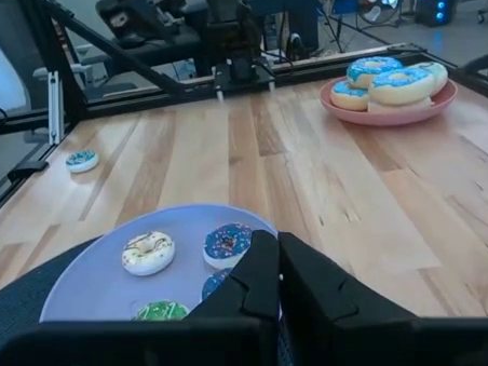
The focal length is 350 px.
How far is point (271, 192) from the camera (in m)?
0.402
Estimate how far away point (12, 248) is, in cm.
38.8
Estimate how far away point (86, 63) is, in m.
0.834
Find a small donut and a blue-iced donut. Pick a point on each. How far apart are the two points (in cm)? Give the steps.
Small donut: pixel (404, 85), depth ≈ 44.7 cm
Blue-iced donut: pixel (228, 241), depth ≈ 30.7 cm
Difference in the image plane ≈ 28.0 cm
Depth difference = 44.7 - 30.7 = 14.0 cm
Total distance = sqrt(difference in the image plane^2 + depth difference^2) = sqrt(28.0^2 + 14.0^2) = 31.3 cm
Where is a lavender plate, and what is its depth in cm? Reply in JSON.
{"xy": [96, 294], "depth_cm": 29.4}
